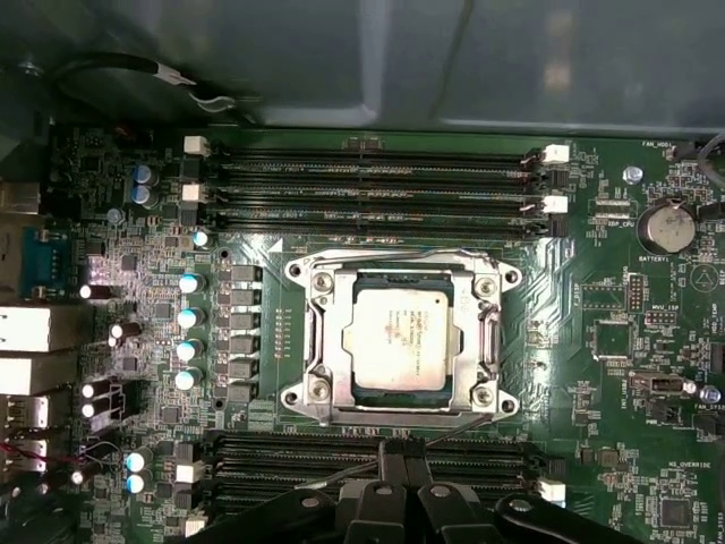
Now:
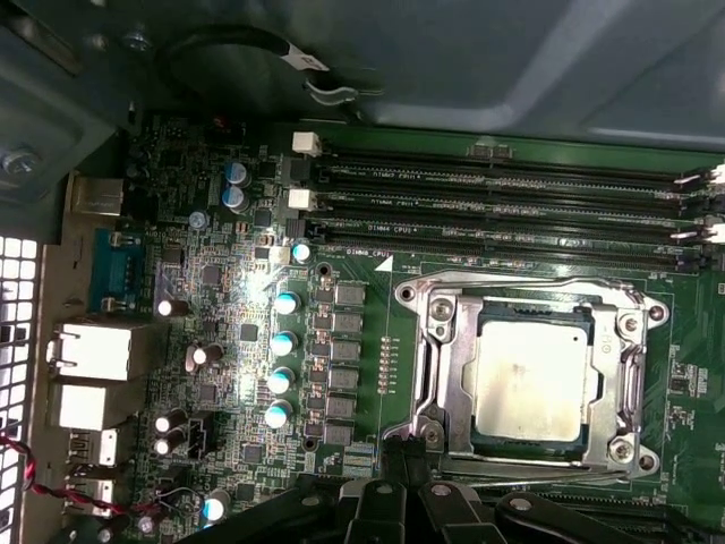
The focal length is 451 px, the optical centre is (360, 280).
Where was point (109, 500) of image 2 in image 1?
[44, 455]
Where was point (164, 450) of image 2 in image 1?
[90, 413]
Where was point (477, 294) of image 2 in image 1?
[354, 267]
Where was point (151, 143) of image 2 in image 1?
[72, 151]
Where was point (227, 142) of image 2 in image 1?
[137, 147]
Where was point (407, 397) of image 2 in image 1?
[299, 359]
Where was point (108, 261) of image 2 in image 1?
[35, 254]
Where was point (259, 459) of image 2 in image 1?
[177, 419]
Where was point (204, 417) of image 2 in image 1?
[124, 383]
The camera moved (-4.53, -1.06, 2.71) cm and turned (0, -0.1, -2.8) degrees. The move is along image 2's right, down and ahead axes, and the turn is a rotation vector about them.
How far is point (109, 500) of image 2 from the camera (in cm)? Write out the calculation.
Same point in image 1: (44, 455)
Lens distortion: small
Corrected for the turn = (44, 455) rotated by (0, 0.1, 2.8) degrees = (37, 439)
Parallax in x = 37 - 109 = -72 px
Pixels from centre = 37 - 360 = -323 px
Depth = (focal length * move right - pixels from centre * move ahead) / parallax = (451 * (-4.53) - (-323) * 2.71) / (-72) = (-2043.03 - (-875.33)) / (-72) = -1167.7 / (-72) = 16.2 cm
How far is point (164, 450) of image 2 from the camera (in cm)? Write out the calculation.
Same point in image 1: (90, 413)
Lens distortion: small
Corrected for the turn = (90, 413) rotated by (0, 0.1, 2.8) degrees = (85, 400)
Parallax in x = 85 - 164 = -79 px
Pixels from centre = 85 - 360 = -275 px
Depth = (focal length * move right - pixels from centre * move ahead) / parallax = (451 * (-4.53) - (-275) * 2.71) / (-79) = (-2043.03 - (-745.25)) / (-79) = -1297.78 / (-79) = 16.4 cm
